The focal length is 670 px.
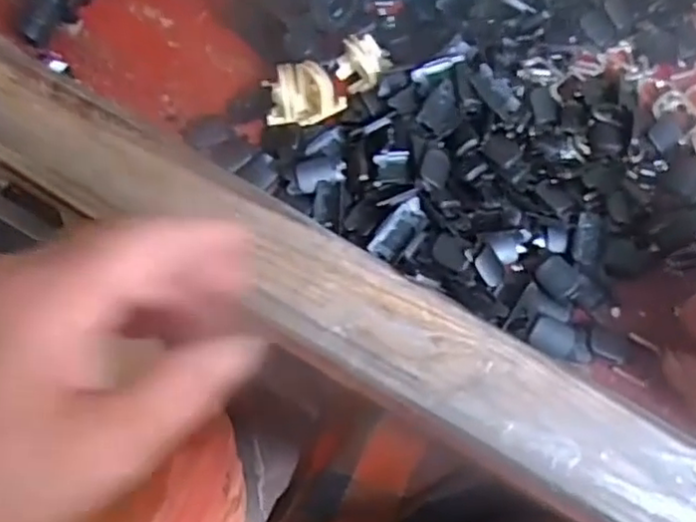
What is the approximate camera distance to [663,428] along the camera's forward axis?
246 millimetres

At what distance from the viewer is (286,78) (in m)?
0.291

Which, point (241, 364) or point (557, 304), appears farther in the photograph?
point (557, 304)

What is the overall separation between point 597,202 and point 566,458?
10.6cm

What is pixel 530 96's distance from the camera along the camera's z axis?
29.4 centimetres

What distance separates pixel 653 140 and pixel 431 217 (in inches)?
4.30

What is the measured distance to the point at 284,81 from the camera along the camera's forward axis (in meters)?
0.290

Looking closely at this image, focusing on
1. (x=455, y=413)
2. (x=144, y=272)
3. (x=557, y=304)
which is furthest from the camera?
(x=557, y=304)

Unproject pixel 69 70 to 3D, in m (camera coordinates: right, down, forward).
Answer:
(-0.130, -0.089, 0.314)

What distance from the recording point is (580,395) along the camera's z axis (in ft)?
0.818

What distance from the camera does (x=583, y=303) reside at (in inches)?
10.72

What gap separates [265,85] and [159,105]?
50 mm

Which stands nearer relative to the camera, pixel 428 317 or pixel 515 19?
pixel 428 317

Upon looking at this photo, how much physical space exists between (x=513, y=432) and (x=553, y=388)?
2.3 cm

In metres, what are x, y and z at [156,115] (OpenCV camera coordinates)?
(-0.087, -0.067, 0.306)

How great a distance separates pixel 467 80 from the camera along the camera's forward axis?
0.286 meters

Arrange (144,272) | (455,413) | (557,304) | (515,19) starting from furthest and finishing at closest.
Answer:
(515,19), (557,304), (455,413), (144,272)

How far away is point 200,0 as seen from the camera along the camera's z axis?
0.326 meters

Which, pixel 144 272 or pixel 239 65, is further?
pixel 239 65

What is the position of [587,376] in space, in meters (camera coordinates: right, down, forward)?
(0.096, 0.046, 0.268)

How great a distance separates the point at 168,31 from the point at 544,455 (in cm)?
25.2

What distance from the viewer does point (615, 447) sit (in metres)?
0.244

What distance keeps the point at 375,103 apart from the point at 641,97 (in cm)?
12.3
